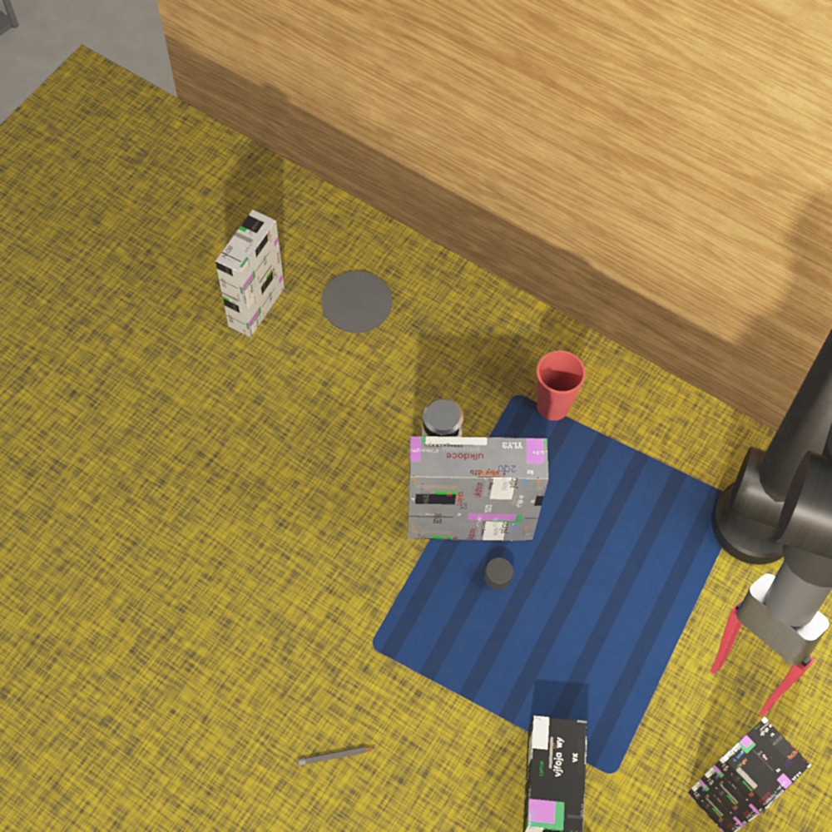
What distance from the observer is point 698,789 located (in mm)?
1653

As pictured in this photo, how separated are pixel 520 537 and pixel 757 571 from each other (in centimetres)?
32.3

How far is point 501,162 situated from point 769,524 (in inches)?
29.38

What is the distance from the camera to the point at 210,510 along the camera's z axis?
6.090 ft

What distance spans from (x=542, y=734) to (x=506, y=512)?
0.931 ft

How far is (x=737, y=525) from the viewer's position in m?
1.823

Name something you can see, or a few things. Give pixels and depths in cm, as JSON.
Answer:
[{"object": "cylinder", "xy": [498, 573], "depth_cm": 179.6}, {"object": "coaster", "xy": [356, 302], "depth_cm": 200.4}]

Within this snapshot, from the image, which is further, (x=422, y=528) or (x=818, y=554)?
(x=422, y=528)

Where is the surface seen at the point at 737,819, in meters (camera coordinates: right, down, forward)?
(0.380, 0.477, 1.607)

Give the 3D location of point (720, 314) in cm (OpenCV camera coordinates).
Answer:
(47.8, -15.9, 213.2)

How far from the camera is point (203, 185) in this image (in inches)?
82.61

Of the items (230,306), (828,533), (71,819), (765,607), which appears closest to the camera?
(828,533)

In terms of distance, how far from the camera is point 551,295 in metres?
2.377

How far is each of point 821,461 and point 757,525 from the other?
557 mm

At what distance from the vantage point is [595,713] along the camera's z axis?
1740 millimetres

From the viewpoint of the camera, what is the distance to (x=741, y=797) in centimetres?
154.9

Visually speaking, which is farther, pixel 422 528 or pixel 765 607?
pixel 422 528

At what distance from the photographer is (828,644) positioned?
178.9 cm
